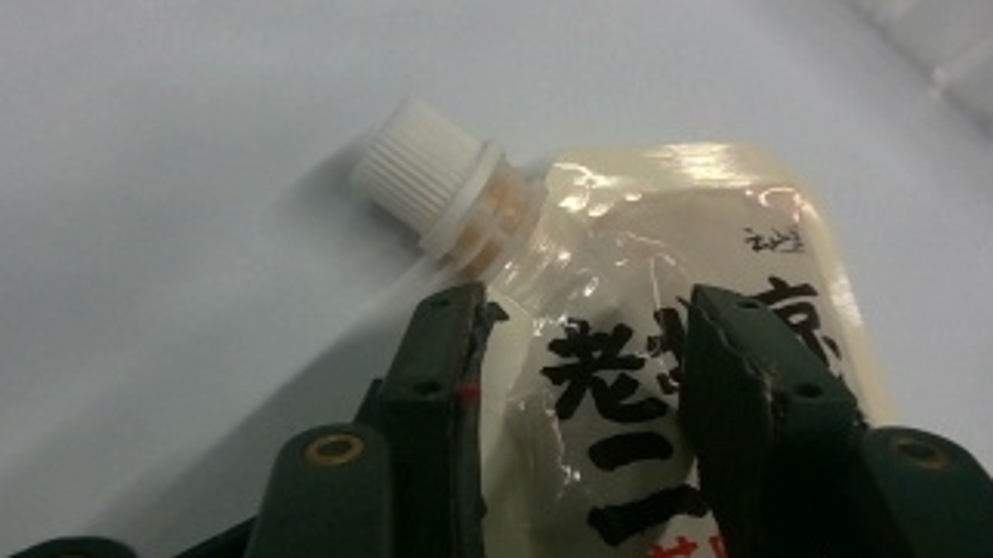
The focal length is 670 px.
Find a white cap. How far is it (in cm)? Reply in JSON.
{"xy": [427, 164], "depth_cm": 10.4}
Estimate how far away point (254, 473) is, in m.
0.10
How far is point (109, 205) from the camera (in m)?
0.10
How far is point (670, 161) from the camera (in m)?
0.13
